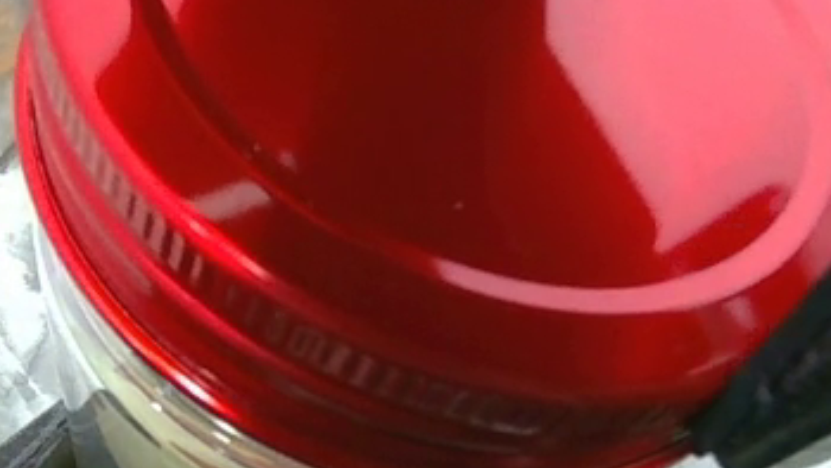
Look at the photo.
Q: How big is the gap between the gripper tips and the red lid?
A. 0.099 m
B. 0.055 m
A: A. 0.099 m
